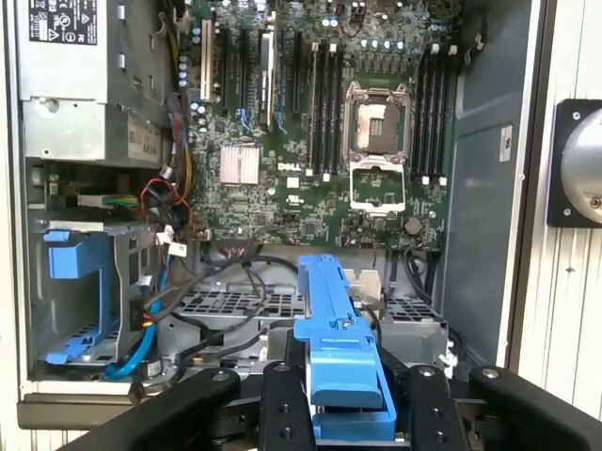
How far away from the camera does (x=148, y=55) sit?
14.25 inches

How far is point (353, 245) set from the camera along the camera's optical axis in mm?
462

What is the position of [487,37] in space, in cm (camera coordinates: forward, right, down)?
(38.3, 19.4, -20.1)

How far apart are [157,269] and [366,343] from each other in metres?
0.316

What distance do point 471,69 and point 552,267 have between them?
0.291 metres

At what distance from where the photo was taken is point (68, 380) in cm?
30.6

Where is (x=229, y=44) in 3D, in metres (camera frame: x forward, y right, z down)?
(0.427, -0.083, -0.215)

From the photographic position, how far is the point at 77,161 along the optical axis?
1.004 ft

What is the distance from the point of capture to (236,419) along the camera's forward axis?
0.106 m

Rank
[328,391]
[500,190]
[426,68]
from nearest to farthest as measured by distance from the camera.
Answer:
[328,391], [500,190], [426,68]

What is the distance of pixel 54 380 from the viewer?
305 millimetres

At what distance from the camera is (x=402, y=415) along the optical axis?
11.2cm

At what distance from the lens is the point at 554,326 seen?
511mm

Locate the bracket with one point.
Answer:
(340,362)

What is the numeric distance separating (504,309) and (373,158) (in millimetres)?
218

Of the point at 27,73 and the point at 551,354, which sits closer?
the point at 27,73

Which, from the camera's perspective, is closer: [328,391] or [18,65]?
[328,391]

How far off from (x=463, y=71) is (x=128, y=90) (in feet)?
1.205
